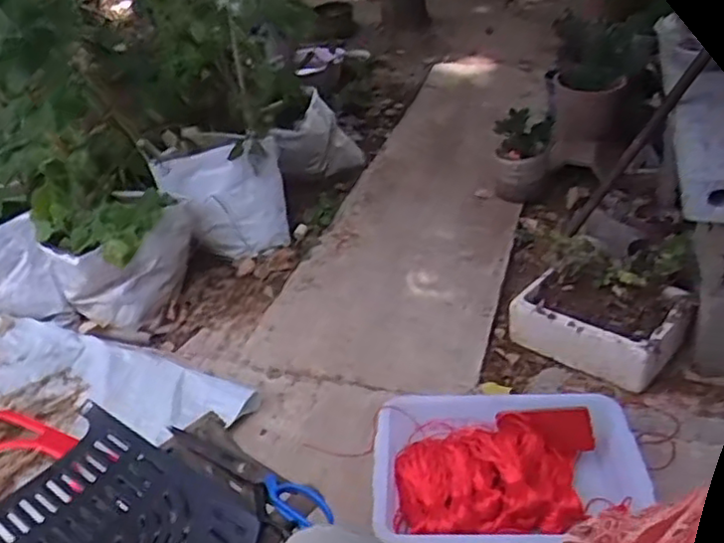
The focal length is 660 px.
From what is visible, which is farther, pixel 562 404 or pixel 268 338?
pixel 268 338

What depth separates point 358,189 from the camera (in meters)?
2.126

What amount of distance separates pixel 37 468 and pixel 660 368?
1226mm

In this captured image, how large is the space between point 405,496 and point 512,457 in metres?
0.189

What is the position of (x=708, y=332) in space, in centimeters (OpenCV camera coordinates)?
(66.7, 11.8, 127.8)

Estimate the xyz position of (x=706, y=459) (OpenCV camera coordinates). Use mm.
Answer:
(604, 330, 1164)

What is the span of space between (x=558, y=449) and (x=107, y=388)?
3.106 ft

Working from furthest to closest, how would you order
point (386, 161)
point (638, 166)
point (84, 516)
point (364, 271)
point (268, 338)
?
point (386, 161) → point (638, 166) → point (364, 271) → point (268, 338) → point (84, 516)

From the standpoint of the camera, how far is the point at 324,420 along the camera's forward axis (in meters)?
1.323

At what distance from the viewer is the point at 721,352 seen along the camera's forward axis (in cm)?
131.1

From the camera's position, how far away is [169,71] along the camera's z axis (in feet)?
5.785

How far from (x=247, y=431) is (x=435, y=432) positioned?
1.235 feet

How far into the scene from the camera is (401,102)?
103.79 inches

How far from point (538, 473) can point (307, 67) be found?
1964 mm

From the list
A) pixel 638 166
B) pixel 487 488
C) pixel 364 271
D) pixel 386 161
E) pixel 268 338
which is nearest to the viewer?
pixel 487 488

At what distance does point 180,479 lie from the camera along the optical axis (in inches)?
34.93

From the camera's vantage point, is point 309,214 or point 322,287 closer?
point 322,287

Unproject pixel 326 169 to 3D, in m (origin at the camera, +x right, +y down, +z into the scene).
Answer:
(-0.113, -0.326, 2.124)

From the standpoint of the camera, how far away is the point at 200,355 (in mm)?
1499

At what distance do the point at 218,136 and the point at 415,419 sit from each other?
1.053 meters

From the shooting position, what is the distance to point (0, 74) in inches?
59.66

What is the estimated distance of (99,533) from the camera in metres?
0.821

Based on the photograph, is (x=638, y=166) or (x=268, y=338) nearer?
(x=268, y=338)
